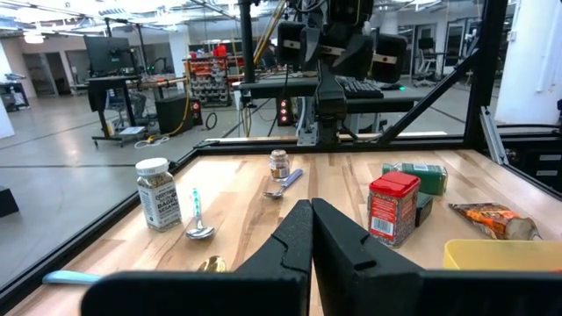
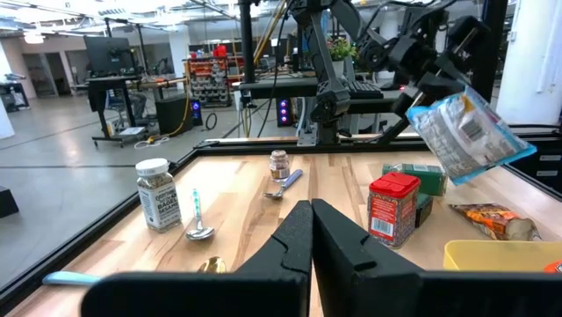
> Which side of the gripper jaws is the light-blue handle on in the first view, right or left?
left
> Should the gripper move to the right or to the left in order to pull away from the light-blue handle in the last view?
right
